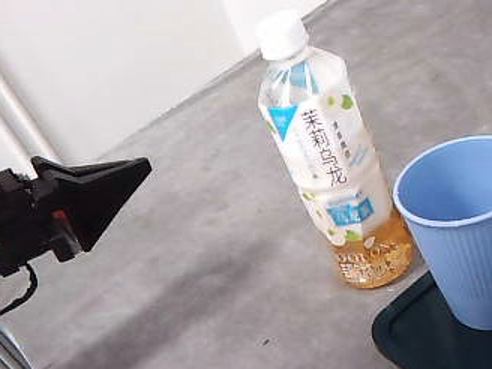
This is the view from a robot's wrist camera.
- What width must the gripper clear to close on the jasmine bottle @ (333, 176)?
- approximately 5.7 centimeters
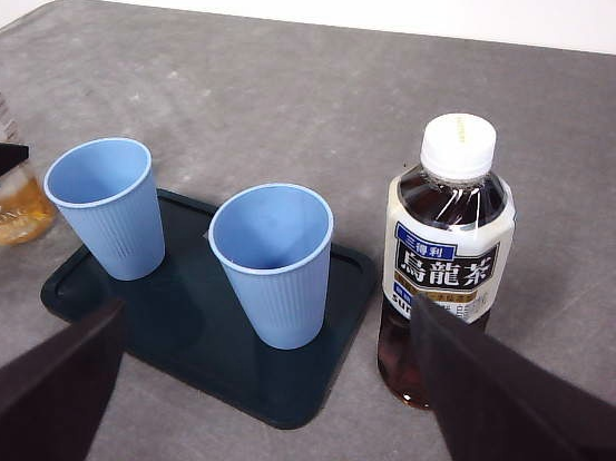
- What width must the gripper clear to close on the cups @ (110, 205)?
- approximately 7.5 centimeters
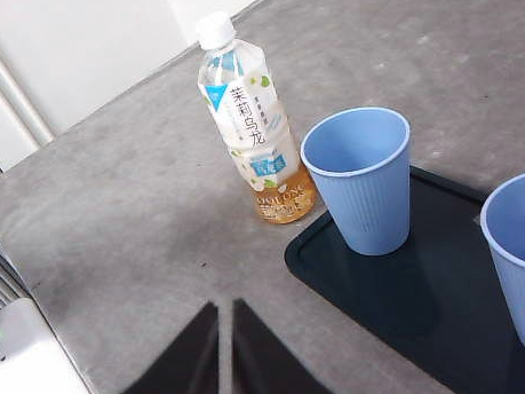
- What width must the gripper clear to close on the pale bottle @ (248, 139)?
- approximately 5.9 centimeters
